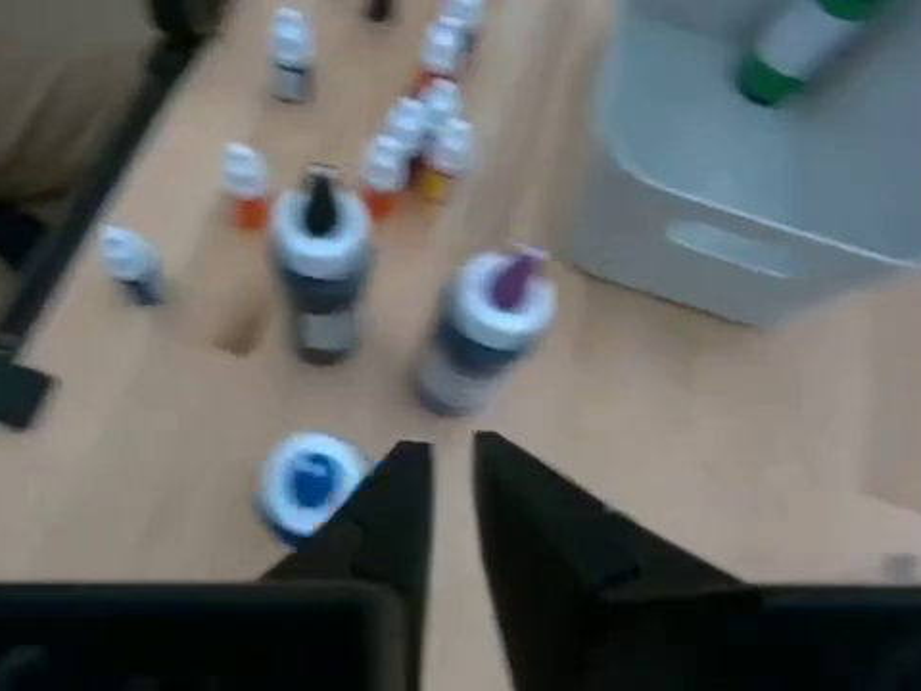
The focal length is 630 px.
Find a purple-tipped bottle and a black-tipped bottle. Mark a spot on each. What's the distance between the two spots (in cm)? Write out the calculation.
Purple-tipped bottle: at (497, 309), depth ≈ 18.9 cm
Black-tipped bottle: at (323, 242), depth ≈ 19.2 cm
Difference across the image ≈ 5.7 cm
Depth difference = 19.2 − 18.9 = 0.3 cm
Distance = √(difference across the image² + depth difference²) = √(5.7² + 0.3²) = 5.7 cm
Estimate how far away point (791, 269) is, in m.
0.252
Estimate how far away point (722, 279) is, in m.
0.272
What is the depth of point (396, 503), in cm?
7.6
